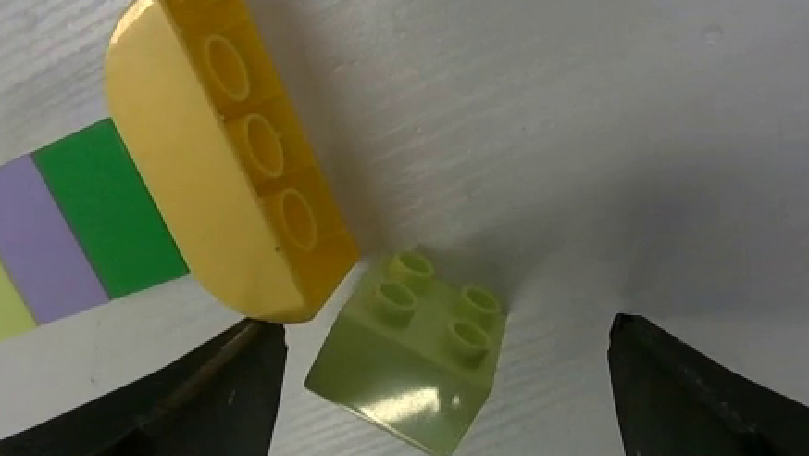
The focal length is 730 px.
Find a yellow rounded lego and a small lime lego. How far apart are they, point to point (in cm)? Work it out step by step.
Yellow rounded lego: pixel (228, 151), depth ≈ 12.5 cm
Small lime lego: pixel (410, 375), depth ≈ 13.3 cm
Offset across the image ≈ 5.0 cm
Depth offset = 13.3 − 12.5 = 0.8 cm
Distance = √(offset across the image² + depth offset²) = √(5.0² + 0.8²) = 5.1 cm
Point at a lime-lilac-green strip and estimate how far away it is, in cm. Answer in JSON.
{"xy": [34, 232], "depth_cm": 13.7}
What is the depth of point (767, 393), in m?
0.099
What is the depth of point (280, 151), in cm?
14.1
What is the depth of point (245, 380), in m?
0.128
